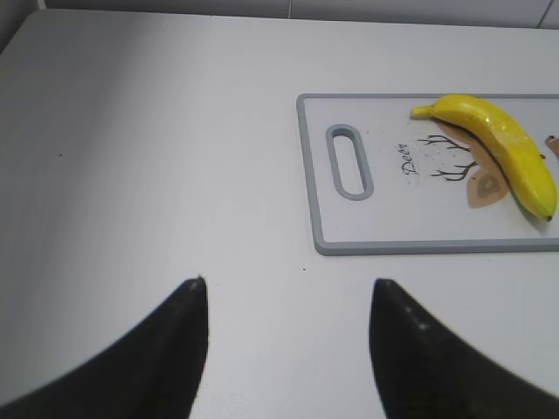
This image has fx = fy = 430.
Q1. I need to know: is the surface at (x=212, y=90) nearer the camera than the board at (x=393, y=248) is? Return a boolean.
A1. False

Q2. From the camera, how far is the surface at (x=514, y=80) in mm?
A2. 575

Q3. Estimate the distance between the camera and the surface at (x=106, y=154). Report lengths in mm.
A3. 457

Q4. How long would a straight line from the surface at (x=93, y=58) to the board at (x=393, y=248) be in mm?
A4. 449

